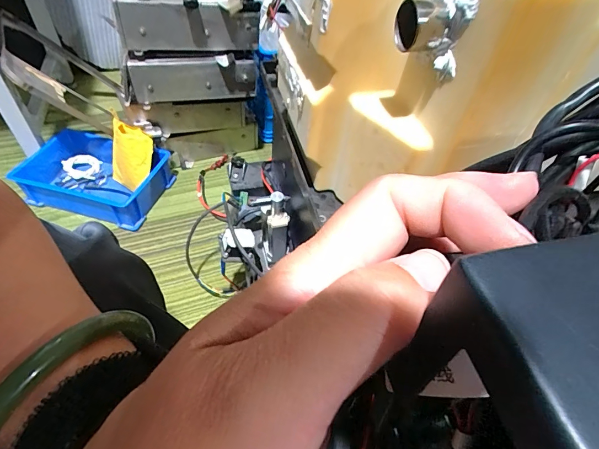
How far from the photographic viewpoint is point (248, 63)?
0.788 metres

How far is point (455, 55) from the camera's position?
0.788 feet

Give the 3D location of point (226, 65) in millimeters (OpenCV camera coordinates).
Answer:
(-151, -331, 757)

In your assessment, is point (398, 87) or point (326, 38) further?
point (398, 87)

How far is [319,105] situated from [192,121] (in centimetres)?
64.8

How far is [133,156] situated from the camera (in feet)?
2.684

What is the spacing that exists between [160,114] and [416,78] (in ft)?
2.338

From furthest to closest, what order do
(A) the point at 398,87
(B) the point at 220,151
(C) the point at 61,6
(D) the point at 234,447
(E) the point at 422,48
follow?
(C) the point at 61,6 > (B) the point at 220,151 > (A) the point at 398,87 > (E) the point at 422,48 > (D) the point at 234,447

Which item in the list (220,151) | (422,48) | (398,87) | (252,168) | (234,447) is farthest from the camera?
(220,151)

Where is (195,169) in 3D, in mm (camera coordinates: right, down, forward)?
(-276, -146, 963)

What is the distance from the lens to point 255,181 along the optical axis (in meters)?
0.690

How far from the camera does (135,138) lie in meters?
0.809

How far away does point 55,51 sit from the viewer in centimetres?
109.0

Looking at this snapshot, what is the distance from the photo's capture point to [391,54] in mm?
261

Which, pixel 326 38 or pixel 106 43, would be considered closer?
pixel 326 38

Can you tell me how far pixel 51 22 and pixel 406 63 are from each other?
1.295m

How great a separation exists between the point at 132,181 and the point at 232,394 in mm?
895

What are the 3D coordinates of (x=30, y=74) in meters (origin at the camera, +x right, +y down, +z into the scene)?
(-0.591, -0.330, 0.797)

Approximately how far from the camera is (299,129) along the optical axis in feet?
1.176

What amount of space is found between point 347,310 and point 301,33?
292 mm

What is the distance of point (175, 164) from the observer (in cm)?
96.1

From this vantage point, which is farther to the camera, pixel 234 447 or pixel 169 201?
pixel 169 201

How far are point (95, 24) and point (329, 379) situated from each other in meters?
1.468
